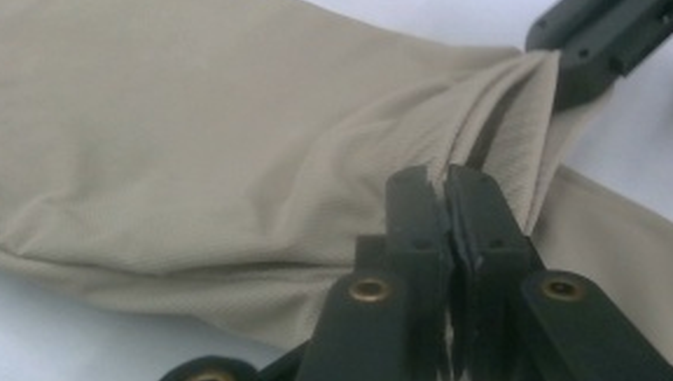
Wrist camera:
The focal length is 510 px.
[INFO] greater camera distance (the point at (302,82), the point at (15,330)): The point at (302,82)
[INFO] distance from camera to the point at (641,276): 0.190 meters
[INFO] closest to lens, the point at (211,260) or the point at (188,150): The point at (211,260)
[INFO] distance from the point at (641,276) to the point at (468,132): 0.109 meters
